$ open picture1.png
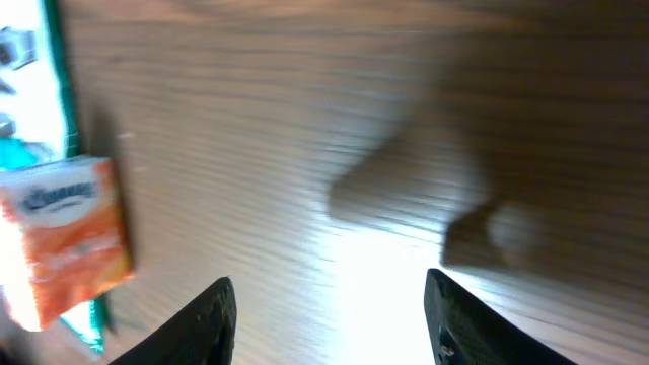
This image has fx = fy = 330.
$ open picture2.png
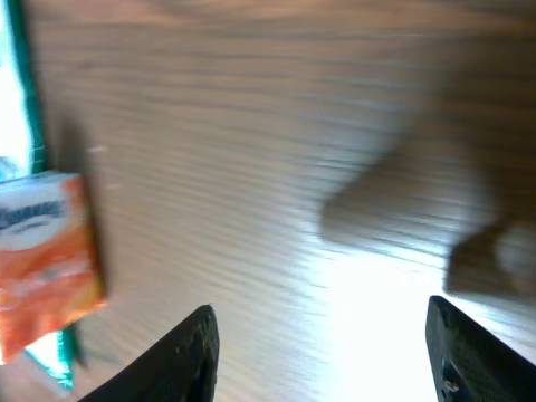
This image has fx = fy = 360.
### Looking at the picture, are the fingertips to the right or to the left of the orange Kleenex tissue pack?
right

